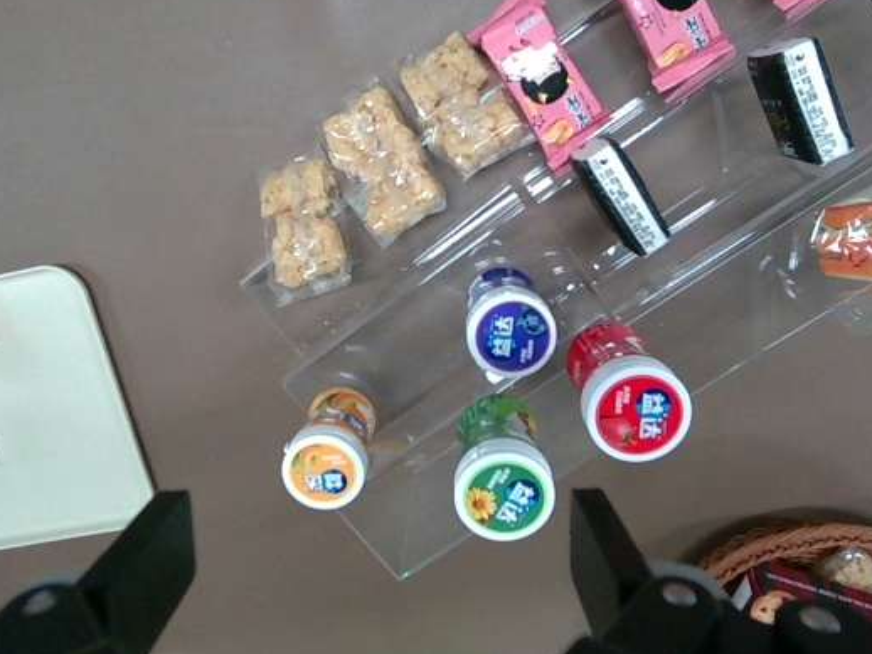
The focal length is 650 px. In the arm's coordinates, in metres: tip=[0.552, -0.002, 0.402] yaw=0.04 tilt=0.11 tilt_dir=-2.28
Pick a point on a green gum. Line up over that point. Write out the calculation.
Green gum: pixel (502, 483)
Going straight down, the gripper lands at: (455, 235)
Gap right in the picture: about 0.033 m
Gap up in the picture: about -0.100 m
Picture right, in the arm's axes = (cos(yaw), sin(yaw)) = (cos(0.04), sin(0.04)) = (0.999, 0.040)
Picture up, in the arm's axes = (-sin(yaw), cos(yaw)) = (-0.040, 0.999)
Move = gap right * picture right + gap up * picture up = 0.033 * (0.999, 0.040) + (-0.100) * (-0.040, 0.999) = (0.037, -0.099) m
Goal = tip + move = (0.552, -0.002) + (0.037, -0.099) = (0.589, -0.101) m
Distance to move = sqrt(0.037^2 + (-0.099)^2) = 0.106 m
Lined up already (within 0.02 m)? 0.106 >= 0.02, so no
